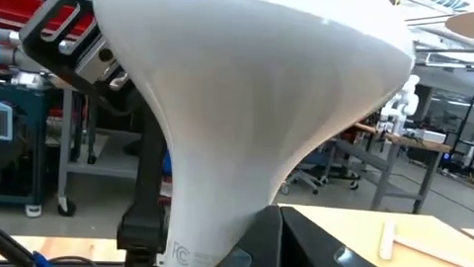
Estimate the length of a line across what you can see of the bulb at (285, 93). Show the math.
Real size ≈ 7.4 cm
Edges: (162, 127), (413, 58)
Size in the image = √((413 - 162)² + (127 - 58)²) = 260 px
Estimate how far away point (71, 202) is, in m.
2.356
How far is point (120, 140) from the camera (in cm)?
297.8
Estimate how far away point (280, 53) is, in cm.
7.6
